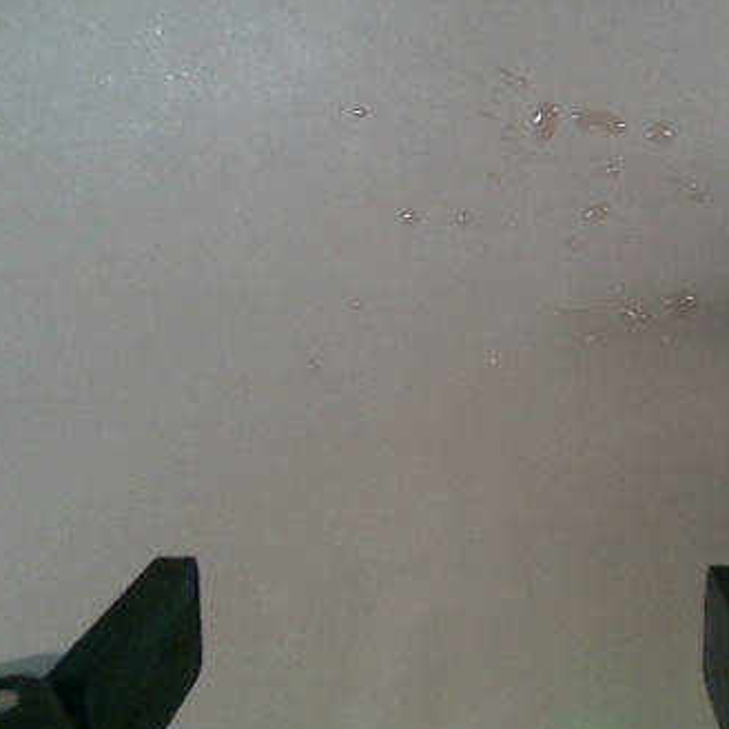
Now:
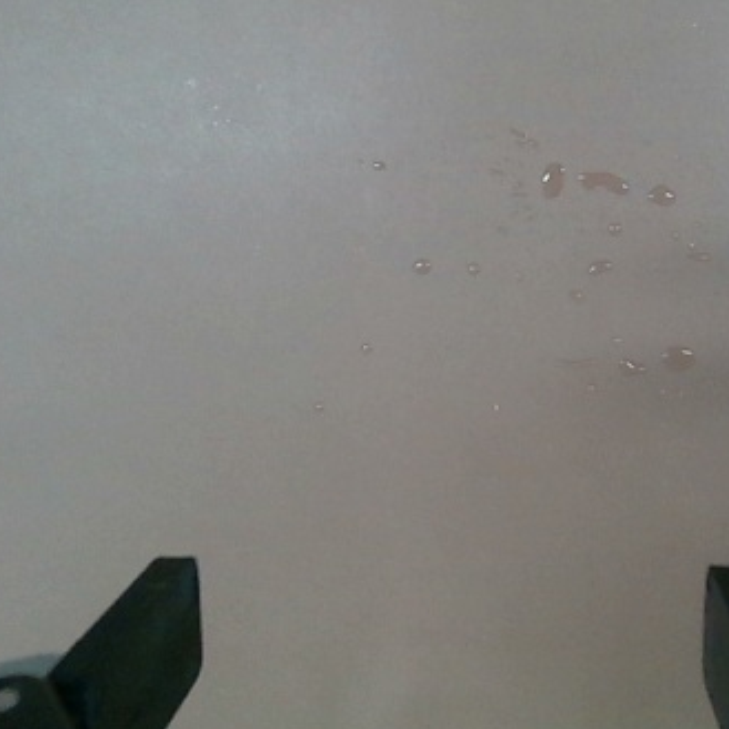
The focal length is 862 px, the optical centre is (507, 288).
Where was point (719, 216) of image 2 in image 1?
[721, 153]
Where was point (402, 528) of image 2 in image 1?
[401, 487]
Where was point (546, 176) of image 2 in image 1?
[537, 117]
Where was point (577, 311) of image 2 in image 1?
[574, 259]
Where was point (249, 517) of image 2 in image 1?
[245, 480]
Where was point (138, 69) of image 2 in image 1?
[99, 18]
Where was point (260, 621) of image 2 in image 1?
[262, 583]
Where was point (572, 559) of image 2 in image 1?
[577, 513]
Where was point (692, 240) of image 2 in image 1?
[694, 180]
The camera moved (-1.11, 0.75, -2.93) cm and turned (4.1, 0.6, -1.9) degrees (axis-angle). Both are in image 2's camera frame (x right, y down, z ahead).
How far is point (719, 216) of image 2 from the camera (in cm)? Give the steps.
Match in image 1: (721, 153)
Lens distortion: small
Without the rotation = (721, 153) rotated by (-4.1, -0.6, 1.9) degrees = (713, 223)
Shift in y = 223 - 216 = 7 px, too small to triangulate
Estimated depth ≈ 63.6 cm
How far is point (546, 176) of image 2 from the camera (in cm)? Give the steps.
Match in image 1: (537, 117)
Lens distortion: small
Without the rotation = (537, 117) rotated by (-4.1, -0.6, 1.9) degrees = (532, 181)
Shift in x = 532 - 546 = -14 px
Pixels from centre = 532 - 507 = 25 px
Depth = (focal length × move right - pixels from centre × move ahead) / shift = (862 × (-1.11) - 25 × (-2.93)) / (-14) = (-956.82 - (-73.25)) / (-14) = -883.57 / (-14) = 63.1 cm
